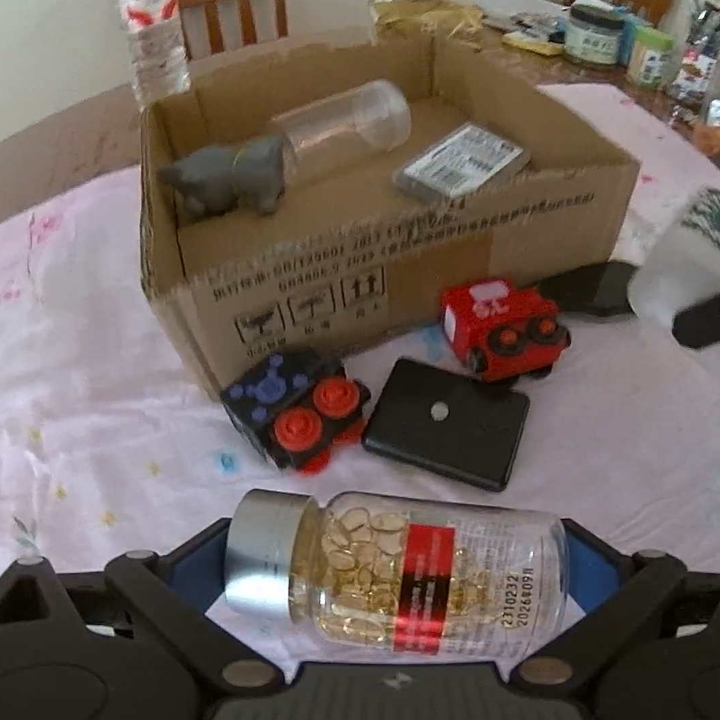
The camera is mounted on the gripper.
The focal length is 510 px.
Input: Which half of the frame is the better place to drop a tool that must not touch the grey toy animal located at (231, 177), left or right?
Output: Right
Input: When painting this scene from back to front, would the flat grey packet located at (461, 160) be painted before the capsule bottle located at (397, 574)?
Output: Yes
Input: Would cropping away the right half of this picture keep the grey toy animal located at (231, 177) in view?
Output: Yes
